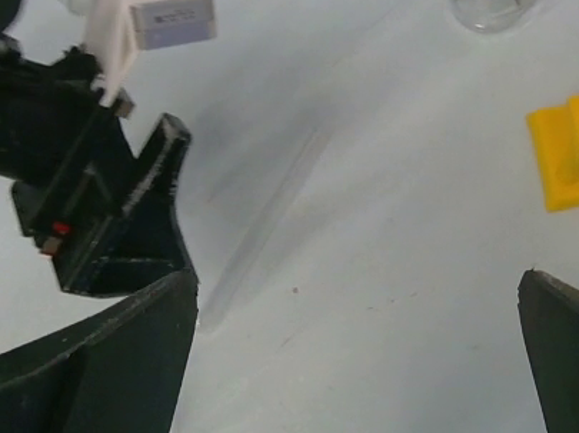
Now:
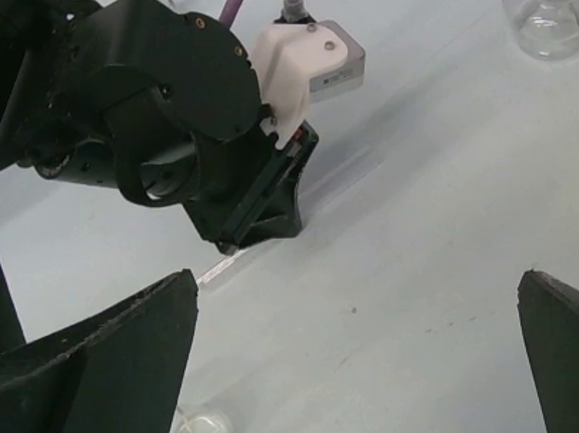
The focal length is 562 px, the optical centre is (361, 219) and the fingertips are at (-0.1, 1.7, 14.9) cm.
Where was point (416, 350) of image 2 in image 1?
[359, 328]
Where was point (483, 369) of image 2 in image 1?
[427, 344]
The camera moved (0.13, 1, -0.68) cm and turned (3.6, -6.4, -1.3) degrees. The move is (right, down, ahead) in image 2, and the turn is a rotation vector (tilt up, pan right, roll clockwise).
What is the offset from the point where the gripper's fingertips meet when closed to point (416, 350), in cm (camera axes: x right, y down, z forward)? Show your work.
In image 1: (359, 328)
Lens distortion: small
Without the rotation = (359, 328) rotated by (-3.6, 6.4, 1.3) degrees = (420, 367)
Shift in y = 367 − 350 = 17 px
Pixels from centre = 367 − 219 = 148 px
Depth = (focal length × move down − pixels from centre × move ahead) ÷ shift = (562 × 1 − 148 × (-0.68)) ÷ 17 = (562 − (-100.64)) ÷ 17 = 662.64 ÷ 17 = 39.0 cm
Right of the camera = (x − centre x) × depth ÷ focal length = (416 − 361) × 39.0 ÷ 562 = 3.8 cm
Down from the camera = (y − centre y) × depth ÷ focal length = (350 − 219) × 39.0 ÷ 562 = 9.1 cm
Offset = (right, down, depth) − fingertips = (3.8, 9.1, 39.0) − (-0.1, 1.7, 14.9) = (3.9, 7.4, 24.1) cm
Between the fingers? no
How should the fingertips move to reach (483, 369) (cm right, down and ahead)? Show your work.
In image 1: (427, 344)
Lens distortion: small
Without the rotation = (427, 344) rotated by (-3.6, 6.4, 1.3) degrees = (490, 387)
Shift in y = 387 − 369 = 18 px
Pixels from centre = 387 − 219 = 168 px
Depth = (focal length × move down − pixels from centre × move ahead) ÷ shift = (562 × 1 − 168 × (-0.68)) ÷ 18 = (562 − (-114.24)) ÷ 18 = 676.24 ÷ 18 = 37.6 cm
Right of the camera ≈ 8.3 cm
Down from the camera ≈ 10.1 cm
Offset = (right, down, depth) − fingertips = (8.3, 10.1, 37.6) − (-0.1, 1.7, 14.9) = (8.4, 8.4, 22.7) cm
Between the fingers? no
